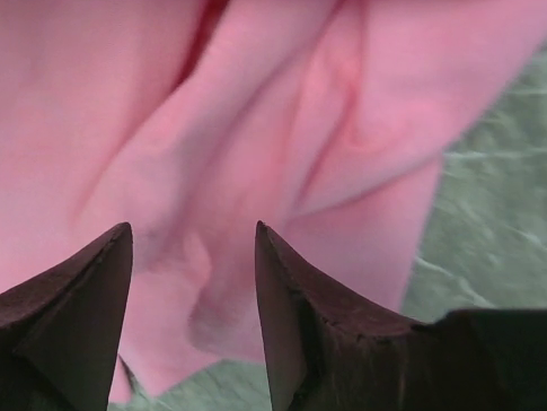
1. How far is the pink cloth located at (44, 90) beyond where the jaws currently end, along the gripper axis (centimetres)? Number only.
6.5
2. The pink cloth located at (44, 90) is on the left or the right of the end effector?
left
